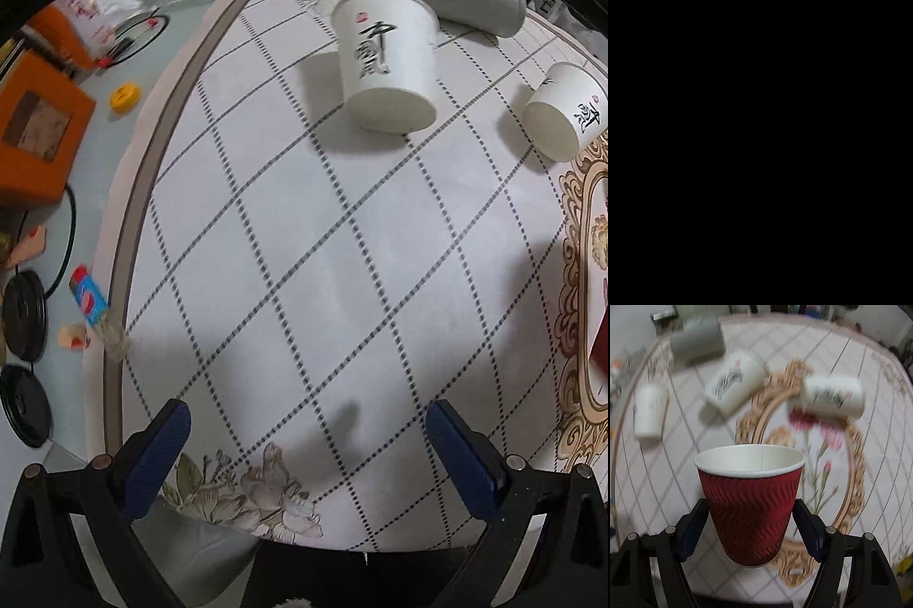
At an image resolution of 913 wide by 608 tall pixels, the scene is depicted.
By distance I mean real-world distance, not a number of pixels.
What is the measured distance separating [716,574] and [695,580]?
5.3 centimetres

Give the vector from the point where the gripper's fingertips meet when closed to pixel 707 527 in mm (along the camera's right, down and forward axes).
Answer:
(-73, 66, 64)

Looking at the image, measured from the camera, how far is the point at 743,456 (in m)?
0.157

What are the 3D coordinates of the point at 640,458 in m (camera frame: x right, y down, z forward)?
(-0.240, 0.001, 0.212)

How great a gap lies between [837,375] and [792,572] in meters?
0.377

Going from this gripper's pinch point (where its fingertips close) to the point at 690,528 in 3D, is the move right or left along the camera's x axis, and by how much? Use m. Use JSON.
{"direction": "left", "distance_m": 0.034}

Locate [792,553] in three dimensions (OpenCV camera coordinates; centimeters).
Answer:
(5.1, 14.7, 18.2)

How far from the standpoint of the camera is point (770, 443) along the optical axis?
21.2cm

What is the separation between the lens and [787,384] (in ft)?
0.758

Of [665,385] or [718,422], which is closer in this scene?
[718,422]

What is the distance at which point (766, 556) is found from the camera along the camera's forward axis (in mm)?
98

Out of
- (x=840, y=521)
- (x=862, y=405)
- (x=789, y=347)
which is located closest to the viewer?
(x=862, y=405)

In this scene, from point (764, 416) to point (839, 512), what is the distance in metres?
0.194

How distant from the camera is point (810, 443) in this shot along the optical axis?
211mm

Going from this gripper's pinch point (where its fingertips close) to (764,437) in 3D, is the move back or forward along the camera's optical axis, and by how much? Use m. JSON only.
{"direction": "forward", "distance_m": 0.087}

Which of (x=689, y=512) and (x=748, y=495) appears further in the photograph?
(x=689, y=512)

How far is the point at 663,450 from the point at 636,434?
0.196ft

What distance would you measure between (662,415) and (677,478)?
0.117 meters

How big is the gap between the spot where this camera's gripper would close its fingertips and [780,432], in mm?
124

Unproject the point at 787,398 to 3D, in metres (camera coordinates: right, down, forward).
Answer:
(0.045, -0.097, 0.225)

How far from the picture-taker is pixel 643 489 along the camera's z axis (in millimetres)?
202

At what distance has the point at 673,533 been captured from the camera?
0.206 ft

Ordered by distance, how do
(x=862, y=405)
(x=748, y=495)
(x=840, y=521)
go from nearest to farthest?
(x=748, y=495) → (x=862, y=405) → (x=840, y=521)

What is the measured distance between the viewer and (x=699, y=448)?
0.213 metres

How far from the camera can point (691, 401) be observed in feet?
0.752

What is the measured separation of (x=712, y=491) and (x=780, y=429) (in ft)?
0.522

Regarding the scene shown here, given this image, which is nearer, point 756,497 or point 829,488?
point 756,497
